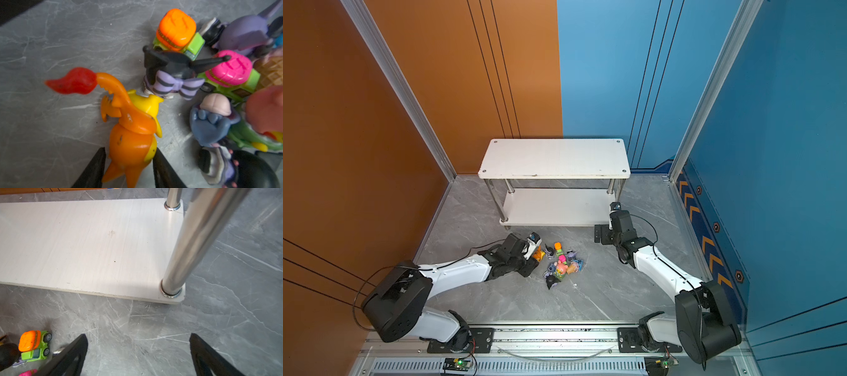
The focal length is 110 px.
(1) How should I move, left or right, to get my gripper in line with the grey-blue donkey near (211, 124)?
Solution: Right, no doubt.
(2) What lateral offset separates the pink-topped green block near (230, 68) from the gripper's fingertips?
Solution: Should be 0.085 m right.
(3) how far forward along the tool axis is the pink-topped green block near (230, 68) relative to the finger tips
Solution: 0.025 m more.
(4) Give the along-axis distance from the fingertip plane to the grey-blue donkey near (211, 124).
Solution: Around 0.005 m forward.
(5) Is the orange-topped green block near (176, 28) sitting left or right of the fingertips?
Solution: Right, that's it.
